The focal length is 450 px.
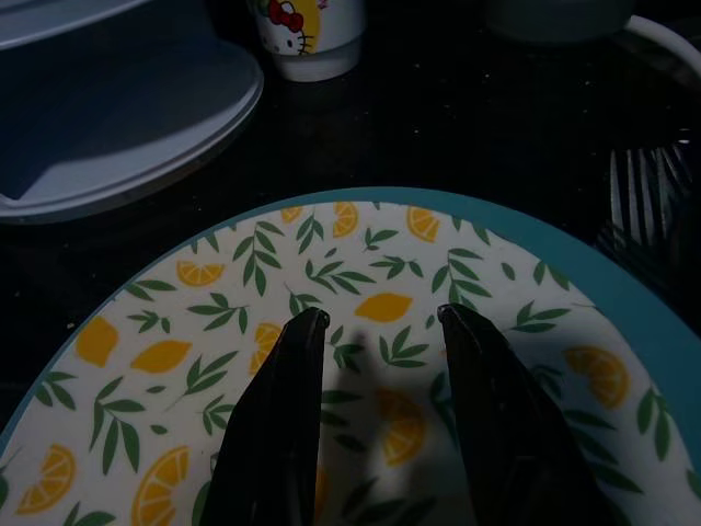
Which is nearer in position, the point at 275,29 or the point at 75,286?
the point at 75,286

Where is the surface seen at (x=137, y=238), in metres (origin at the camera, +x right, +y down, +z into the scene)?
(-0.115, -0.011, 0.236)

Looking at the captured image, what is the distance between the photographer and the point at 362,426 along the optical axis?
129mm

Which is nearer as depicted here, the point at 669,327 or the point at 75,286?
the point at 669,327

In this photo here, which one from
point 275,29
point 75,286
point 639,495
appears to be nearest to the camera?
point 639,495

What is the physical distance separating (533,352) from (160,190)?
0.736ft

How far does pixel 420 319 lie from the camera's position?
15.0 centimetres

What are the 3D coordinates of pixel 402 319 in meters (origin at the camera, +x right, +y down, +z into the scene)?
(0.016, 0.020, 0.152)

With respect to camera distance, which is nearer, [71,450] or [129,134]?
[71,450]

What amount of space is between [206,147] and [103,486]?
19.8cm

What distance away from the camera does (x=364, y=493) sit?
0.117 meters

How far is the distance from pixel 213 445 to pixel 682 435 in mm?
121

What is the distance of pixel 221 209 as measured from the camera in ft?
0.804

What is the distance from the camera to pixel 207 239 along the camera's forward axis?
18.3 cm

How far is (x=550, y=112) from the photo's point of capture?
0.885 ft

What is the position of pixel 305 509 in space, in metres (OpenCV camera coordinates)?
(-0.008, 0.039, 0.069)

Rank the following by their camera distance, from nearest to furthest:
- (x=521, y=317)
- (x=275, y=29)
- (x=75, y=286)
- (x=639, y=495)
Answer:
(x=639, y=495)
(x=521, y=317)
(x=75, y=286)
(x=275, y=29)

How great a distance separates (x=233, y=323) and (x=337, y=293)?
0.039 m

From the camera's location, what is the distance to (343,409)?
13.4cm

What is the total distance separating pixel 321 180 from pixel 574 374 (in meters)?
0.169

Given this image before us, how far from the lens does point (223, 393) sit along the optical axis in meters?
0.142

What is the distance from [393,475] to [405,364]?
0.033 m

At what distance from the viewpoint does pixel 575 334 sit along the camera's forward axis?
12.8 centimetres
